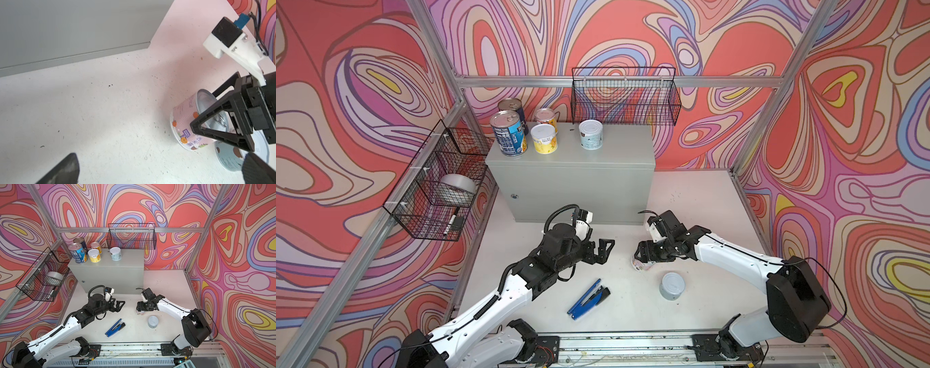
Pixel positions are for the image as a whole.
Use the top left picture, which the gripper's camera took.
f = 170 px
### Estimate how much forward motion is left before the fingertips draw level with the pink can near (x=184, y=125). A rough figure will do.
Roughly 0.13 m ahead of the tips.

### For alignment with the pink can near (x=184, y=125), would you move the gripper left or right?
Looks like right.

